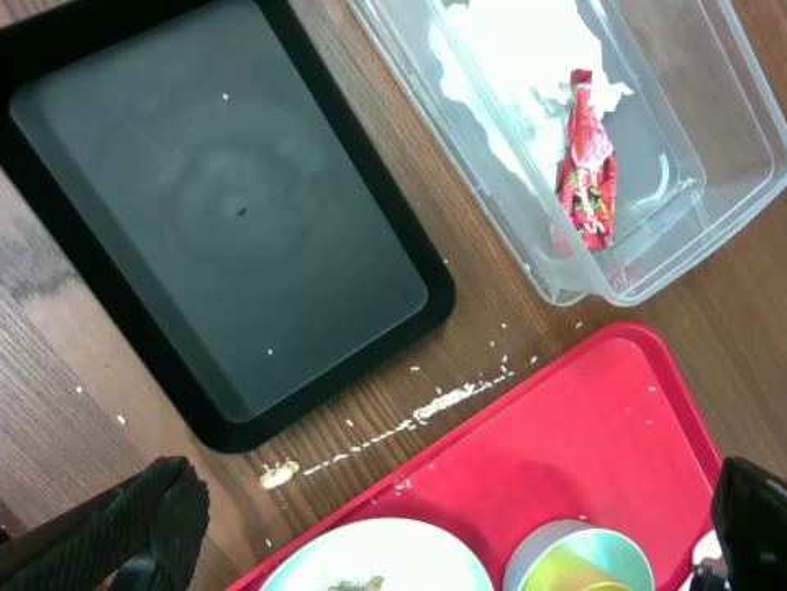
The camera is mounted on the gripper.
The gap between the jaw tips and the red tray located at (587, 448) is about 0.369 meters.
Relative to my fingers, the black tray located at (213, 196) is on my left.
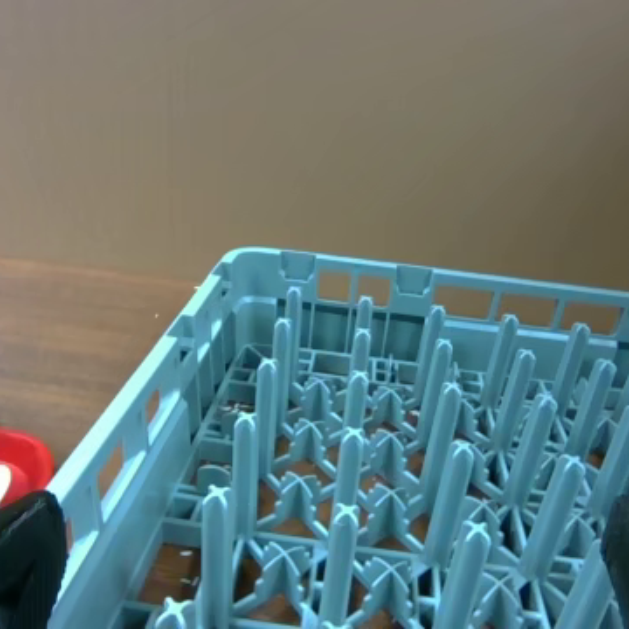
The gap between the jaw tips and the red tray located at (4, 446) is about 0.332 meters.
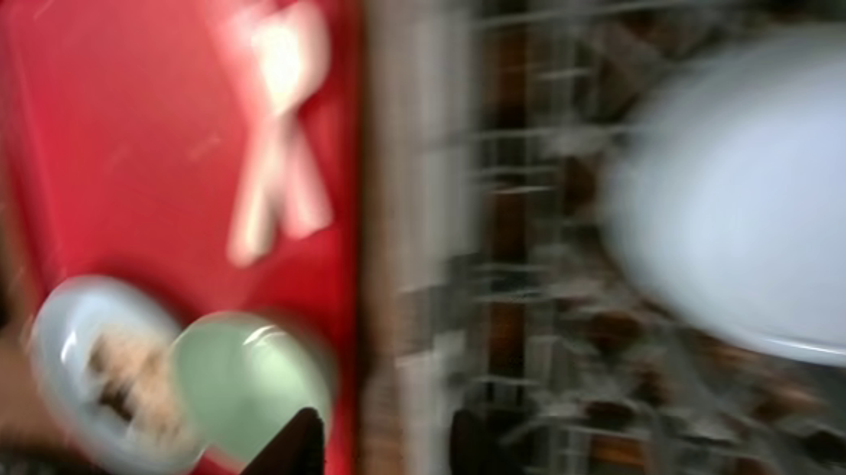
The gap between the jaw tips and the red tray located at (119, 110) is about 0.331 meters.
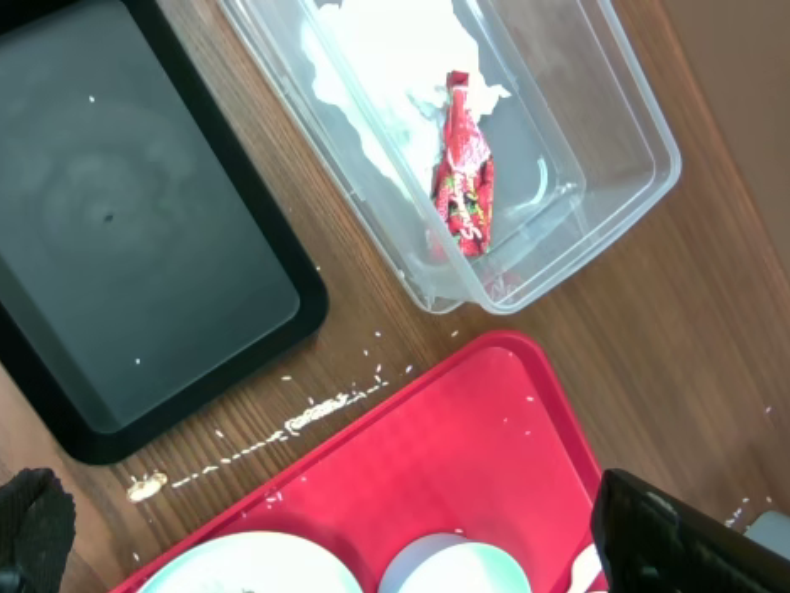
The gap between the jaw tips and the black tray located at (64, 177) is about 0.328 meters.
